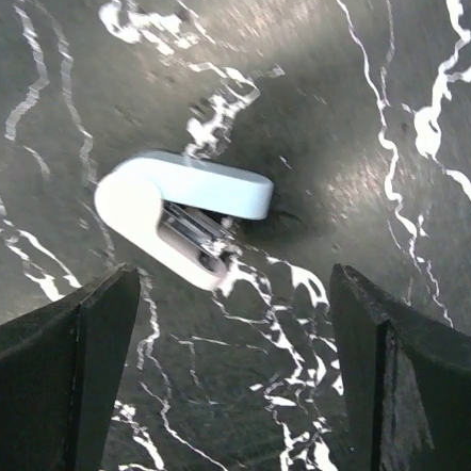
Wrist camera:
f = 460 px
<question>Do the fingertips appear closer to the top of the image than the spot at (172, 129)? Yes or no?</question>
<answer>No</answer>
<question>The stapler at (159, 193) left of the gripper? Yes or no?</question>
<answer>Yes</answer>
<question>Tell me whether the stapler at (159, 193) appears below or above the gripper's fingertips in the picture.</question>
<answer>Above</answer>
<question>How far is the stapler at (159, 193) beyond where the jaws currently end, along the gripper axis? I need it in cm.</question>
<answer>4.4</answer>
